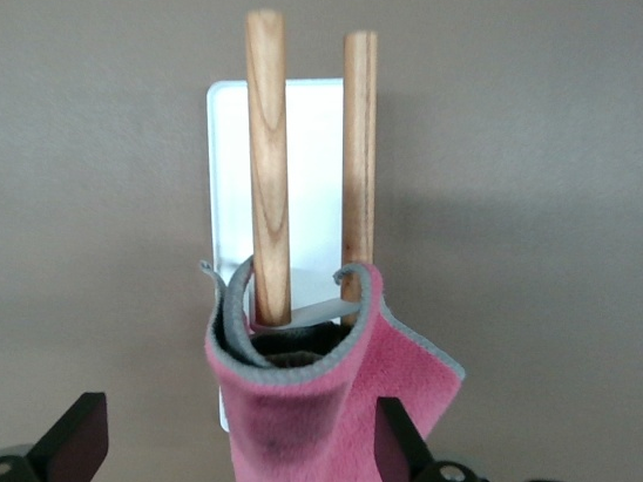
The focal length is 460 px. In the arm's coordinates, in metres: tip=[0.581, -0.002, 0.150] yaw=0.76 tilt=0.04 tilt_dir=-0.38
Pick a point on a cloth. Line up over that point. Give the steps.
Cloth: pixel (299, 388)
Going straight down, the gripper lands at: (242, 421)
Offset right in the image ≈ 0.020 m
Offset up in the image ≈ 0.020 m
Image right, in the arm's axes = (cos(yaw), sin(yaw)) = (cos(0.76), sin(0.76)) = (0.725, 0.689)
Image up, in the arm's axes = (-sin(yaw), cos(yaw)) = (-0.689, 0.725)
Move = offset right * image right + offset up * image up = 0.020 * (0.725, 0.689) + 0.020 * (-0.689, 0.725) = (0.001, 0.028) m
Goal = tip + move = (0.581, -0.002) + (0.001, 0.028) = (0.582, 0.026) m
Length of the move = sqrt(0.001^2 + 0.028^2) = 0.028 m
Already lined up (within 0.02 m)? 0.028 >= 0.02, so no
